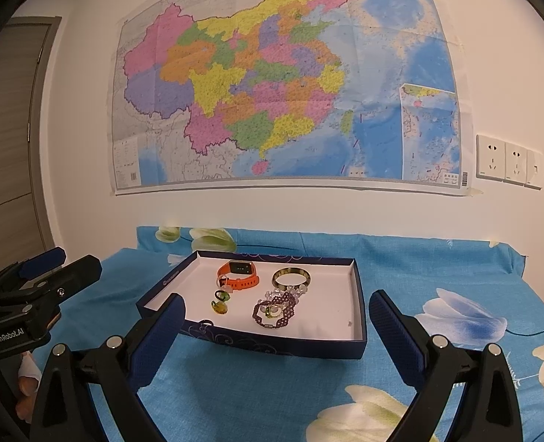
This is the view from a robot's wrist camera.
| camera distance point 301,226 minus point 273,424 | 32 centimeters |
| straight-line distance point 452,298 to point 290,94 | 45 centimeters |
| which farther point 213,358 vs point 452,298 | Point 452,298 |
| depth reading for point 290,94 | 38 centimeters |
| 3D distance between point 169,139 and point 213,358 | 48 centimeters |
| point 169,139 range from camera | 49 centimeters |
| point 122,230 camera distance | 64 centimeters |
